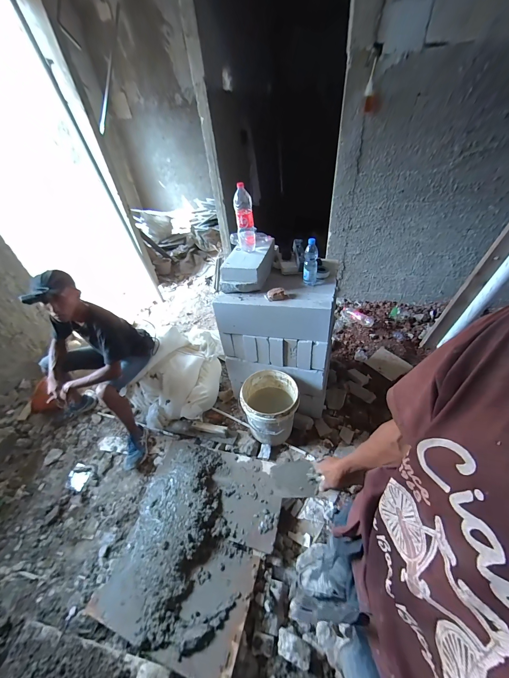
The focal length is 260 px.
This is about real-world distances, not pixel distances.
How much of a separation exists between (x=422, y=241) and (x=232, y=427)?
225.3 centimetres

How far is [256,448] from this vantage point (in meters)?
1.53

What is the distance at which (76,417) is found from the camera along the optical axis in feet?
6.18

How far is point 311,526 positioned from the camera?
1.25 meters

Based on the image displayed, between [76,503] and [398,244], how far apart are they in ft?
10.01

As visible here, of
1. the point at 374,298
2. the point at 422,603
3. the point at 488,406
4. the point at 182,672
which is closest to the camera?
the point at 488,406

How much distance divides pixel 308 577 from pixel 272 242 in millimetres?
1639

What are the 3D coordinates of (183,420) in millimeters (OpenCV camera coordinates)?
(-481, 551, 1725)

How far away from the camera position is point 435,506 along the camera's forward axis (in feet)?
0.87

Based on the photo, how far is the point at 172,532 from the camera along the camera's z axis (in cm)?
120.2

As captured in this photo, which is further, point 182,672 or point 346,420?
point 346,420

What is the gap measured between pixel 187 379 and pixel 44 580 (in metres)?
1.17

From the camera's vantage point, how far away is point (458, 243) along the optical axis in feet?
7.31

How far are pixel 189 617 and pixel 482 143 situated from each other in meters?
3.26

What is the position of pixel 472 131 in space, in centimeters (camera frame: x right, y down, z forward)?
(154.4, -146.5, 180.9)

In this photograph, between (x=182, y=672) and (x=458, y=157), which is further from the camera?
(x=458, y=157)

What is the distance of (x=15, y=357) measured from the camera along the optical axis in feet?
7.10

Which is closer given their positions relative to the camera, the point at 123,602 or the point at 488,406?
the point at 488,406

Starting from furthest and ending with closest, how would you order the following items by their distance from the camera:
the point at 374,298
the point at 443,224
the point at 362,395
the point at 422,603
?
the point at 374,298
the point at 443,224
the point at 362,395
the point at 422,603

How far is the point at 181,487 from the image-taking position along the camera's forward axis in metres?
1.35

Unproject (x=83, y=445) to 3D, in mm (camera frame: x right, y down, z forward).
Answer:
(-1155, 721, 1732)

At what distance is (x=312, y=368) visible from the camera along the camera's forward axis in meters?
1.46

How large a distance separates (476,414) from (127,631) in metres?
1.52
